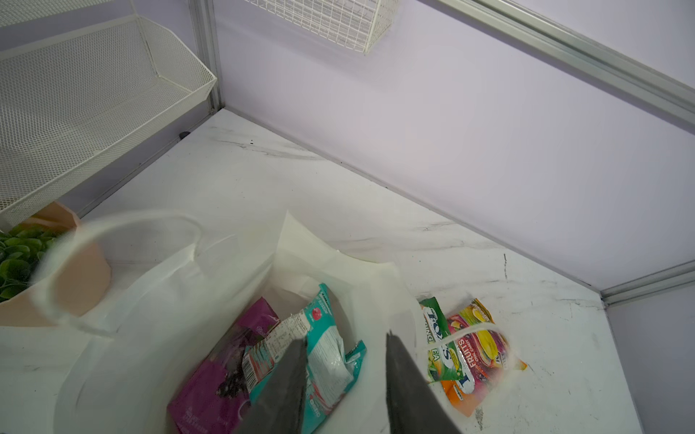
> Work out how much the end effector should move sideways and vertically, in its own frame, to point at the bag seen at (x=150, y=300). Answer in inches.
Go 5.4 in left and 1.6 in down.
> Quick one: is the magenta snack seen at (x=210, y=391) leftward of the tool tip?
Yes
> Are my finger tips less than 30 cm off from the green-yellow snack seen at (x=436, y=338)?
No
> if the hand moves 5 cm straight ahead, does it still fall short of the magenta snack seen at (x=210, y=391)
Yes
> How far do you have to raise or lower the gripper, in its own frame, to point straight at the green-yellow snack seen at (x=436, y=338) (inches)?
It's 11.5 in down.
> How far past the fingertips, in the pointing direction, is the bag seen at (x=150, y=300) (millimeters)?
I'd say 64 mm.
